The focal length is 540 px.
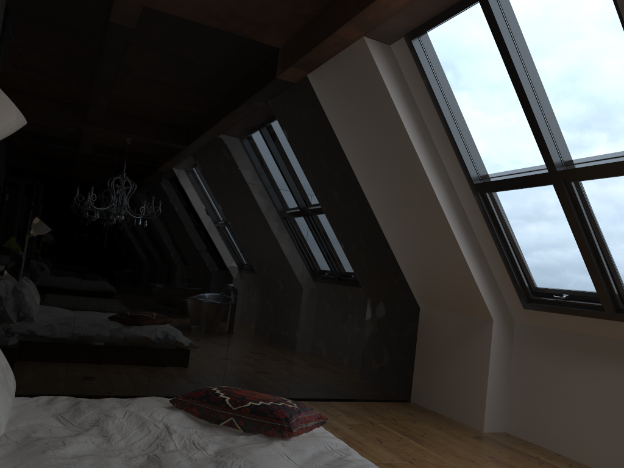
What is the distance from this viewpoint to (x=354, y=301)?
554 cm

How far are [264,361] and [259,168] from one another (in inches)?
72.1

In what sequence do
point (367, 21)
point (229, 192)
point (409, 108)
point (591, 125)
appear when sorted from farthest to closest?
point (229, 192), point (409, 108), point (367, 21), point (591, 125)

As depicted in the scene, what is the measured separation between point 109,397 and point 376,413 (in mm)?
2379

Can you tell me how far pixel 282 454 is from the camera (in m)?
2.38

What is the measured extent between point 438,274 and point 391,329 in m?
0.87

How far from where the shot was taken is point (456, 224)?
4.75 metres

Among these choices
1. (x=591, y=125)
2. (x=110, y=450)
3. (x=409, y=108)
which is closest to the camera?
(x=110, y=450)

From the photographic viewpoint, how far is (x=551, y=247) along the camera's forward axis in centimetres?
429

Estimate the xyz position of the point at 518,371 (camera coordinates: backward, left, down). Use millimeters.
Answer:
(-4904, -1872, 1247)

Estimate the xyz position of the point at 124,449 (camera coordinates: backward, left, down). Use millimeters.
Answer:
(-2305, 799, 919)

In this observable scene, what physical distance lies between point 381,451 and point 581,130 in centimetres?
261

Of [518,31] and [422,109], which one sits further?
[422,109]

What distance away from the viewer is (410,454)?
3.92 meters

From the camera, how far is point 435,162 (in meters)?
4.67

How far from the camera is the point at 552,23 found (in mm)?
3323

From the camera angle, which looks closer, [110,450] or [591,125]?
[110,450]

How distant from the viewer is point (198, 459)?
221 cm

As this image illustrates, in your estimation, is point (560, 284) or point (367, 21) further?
point (560, 284)

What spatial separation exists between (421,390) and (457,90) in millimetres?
3122

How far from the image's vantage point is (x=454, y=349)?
17.4 feet

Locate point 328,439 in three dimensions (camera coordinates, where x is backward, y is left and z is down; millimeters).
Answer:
(-2659, -82, 1012)

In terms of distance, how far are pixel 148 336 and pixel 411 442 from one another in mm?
2357
